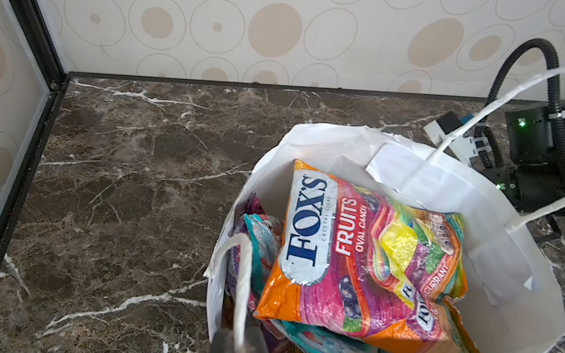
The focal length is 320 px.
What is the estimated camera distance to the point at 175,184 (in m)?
0.501

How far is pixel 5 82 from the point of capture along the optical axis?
0.461 m

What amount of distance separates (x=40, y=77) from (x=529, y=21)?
968 millimetres

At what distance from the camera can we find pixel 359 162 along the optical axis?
0.295 meters

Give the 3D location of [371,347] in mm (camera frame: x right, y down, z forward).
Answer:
(56, 105, 225)

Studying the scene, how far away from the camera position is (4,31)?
0.452 metres

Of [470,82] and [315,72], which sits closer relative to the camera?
[315,72]

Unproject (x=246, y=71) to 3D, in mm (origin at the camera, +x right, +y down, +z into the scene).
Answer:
(-81, -212, 676)

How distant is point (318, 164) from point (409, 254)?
0.096 m

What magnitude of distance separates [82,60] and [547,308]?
734 mm

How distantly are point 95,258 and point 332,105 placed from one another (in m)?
0.509

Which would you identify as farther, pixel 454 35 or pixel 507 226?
pixel 454 35

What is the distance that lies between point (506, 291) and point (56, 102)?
0.668 meters

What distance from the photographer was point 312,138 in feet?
0.884

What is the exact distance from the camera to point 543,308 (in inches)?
8.91

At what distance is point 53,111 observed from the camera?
52.2 centimetres

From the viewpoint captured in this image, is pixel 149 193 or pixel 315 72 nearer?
pixel 149 193

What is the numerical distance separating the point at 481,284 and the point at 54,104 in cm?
65.7

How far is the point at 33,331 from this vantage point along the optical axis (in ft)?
1.156

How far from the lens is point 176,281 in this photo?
16.71 inches

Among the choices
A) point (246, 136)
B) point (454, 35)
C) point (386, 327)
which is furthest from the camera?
point (454, 35)

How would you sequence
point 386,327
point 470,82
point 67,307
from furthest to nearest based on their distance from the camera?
point 470,82
point 67,307
point 386,327

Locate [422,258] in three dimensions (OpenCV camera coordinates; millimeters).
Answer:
(101, 56, 258)
